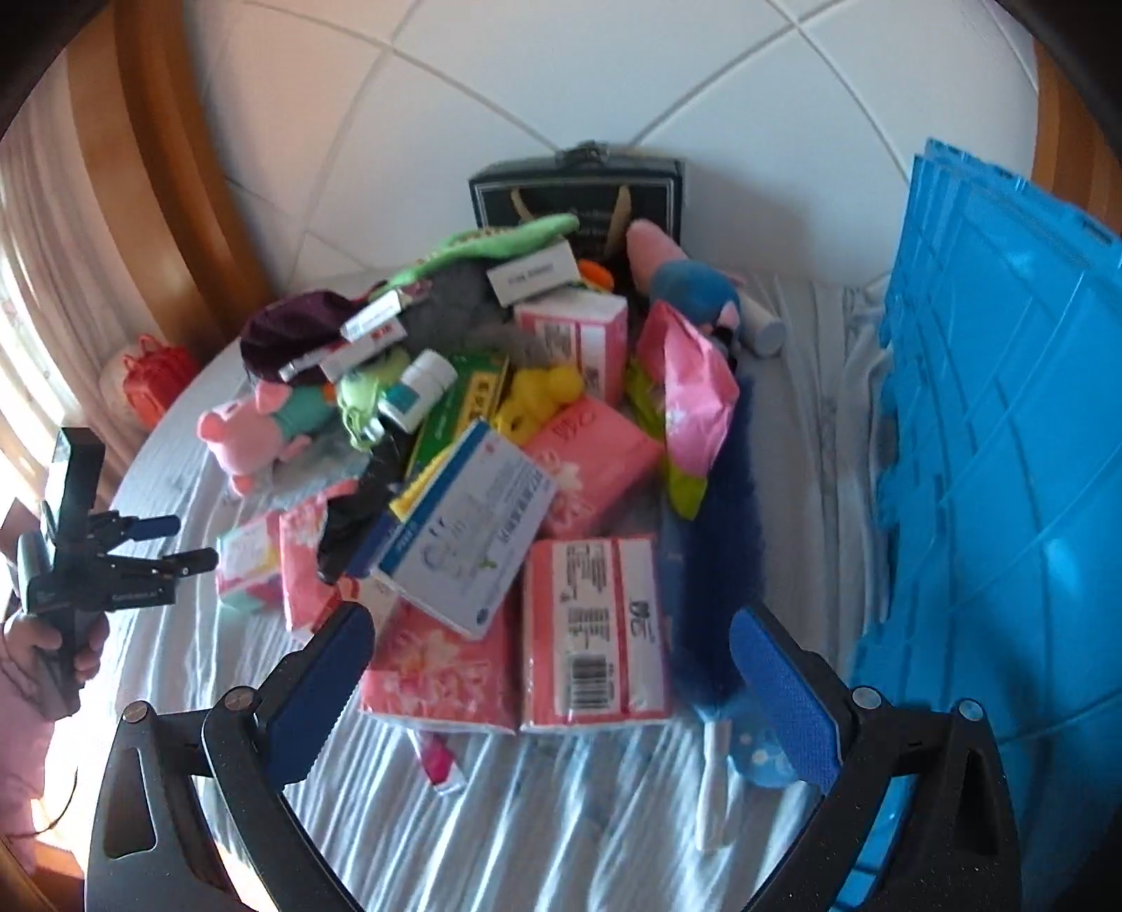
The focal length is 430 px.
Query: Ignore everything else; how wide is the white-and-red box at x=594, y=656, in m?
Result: Looks like 0.075 m.
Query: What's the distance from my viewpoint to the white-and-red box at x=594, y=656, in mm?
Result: Estimated at 210 mm.
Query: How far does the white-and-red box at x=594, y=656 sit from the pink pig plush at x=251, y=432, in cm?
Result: Approximately 38.3 cm.
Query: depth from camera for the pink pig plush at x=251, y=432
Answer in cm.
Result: It's 35.5 cm away.
